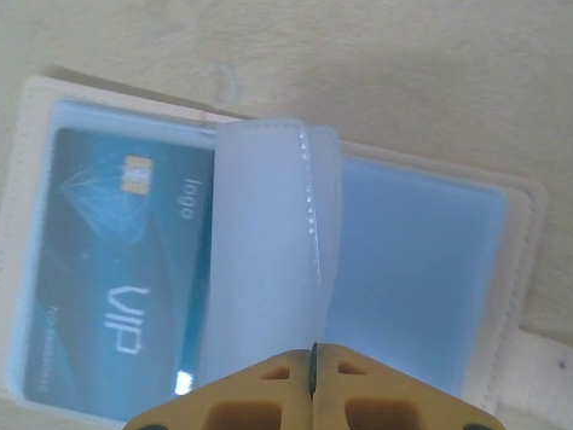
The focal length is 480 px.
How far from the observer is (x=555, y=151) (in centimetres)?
12.7

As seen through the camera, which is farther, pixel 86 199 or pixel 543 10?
pixel 86 199

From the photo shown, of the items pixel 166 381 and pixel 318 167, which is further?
pixel 166 381

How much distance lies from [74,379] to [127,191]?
65 millimetres

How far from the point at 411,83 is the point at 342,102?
0.81 inches

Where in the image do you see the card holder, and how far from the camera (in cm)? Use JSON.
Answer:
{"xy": [424, 262], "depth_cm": 13.2}

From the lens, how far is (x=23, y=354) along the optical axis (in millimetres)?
164

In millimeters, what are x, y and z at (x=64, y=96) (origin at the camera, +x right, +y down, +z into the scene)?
(-72, -39, 157)

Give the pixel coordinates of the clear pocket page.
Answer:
[268, 239]

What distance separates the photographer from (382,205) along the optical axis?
0.134 meters

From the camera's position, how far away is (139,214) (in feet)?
0.492

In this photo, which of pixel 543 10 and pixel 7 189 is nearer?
pixel 543 10

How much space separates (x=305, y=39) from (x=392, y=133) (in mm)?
38

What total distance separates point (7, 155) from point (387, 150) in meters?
0.126

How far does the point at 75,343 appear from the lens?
0.520 feet

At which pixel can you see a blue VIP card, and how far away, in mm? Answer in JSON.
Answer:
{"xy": [111, 262], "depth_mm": 153}

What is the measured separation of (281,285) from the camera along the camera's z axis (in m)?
0.118

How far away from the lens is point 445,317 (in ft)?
0.433

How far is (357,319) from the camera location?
137 millimetres

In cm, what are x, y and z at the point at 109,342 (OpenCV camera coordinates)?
(-5.6, 4.0, 15.5)
